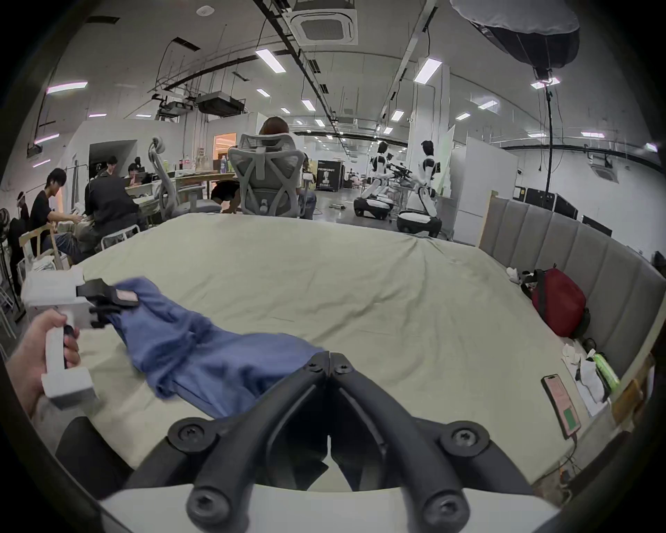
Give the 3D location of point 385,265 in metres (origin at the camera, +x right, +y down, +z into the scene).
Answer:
(0.171, -0.003, 0.623)

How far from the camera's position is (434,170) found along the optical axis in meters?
2.425

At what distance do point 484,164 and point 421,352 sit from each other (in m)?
3.313

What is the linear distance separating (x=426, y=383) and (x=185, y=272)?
0.621m

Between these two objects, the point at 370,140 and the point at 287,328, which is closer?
the point at 287,328

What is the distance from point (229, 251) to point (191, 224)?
1.702 feet

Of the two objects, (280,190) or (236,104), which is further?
(236,104)

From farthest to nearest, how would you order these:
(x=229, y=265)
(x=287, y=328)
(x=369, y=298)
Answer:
(x=229, y=265)
(x=369, y=298)
(x=287, y=328)

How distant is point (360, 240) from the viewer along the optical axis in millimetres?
844

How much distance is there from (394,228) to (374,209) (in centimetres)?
64.8

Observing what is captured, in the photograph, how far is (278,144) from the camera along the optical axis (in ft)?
3.342

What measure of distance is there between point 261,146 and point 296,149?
0.705 ft

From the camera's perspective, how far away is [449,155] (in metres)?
2.743

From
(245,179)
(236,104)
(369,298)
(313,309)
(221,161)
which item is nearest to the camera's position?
(313,309)

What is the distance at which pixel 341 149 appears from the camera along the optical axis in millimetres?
6744

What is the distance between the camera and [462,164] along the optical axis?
2.399 m

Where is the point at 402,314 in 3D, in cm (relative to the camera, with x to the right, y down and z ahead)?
(15.2, 10.4, 40.6)

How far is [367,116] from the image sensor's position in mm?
6274

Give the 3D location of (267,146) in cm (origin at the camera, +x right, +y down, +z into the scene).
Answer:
(-39.7, -72.8, 100.9)

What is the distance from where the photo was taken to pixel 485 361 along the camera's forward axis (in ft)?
0.912

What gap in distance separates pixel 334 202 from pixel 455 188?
3042 millimetres

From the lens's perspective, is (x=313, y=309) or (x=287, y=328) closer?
(x=287, y=328)

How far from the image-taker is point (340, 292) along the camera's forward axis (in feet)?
1.517
